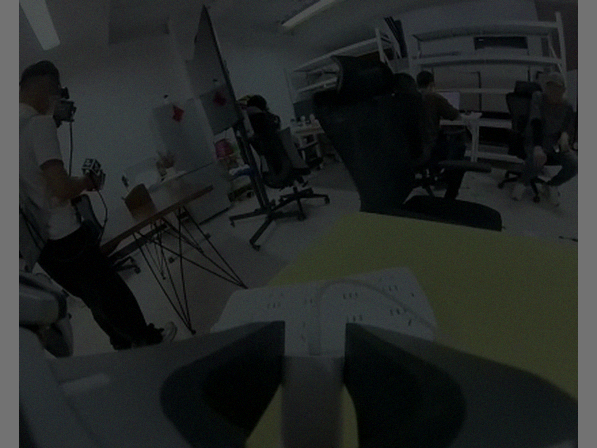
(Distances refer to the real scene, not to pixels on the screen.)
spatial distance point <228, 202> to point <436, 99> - 2.64 m
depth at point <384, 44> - 2.28 m
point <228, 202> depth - 2.76 m
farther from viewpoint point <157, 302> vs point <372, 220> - Point <157, 302>
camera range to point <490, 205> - 1.35 m
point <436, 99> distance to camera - 1.33 m
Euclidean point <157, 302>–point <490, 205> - 2.94 m
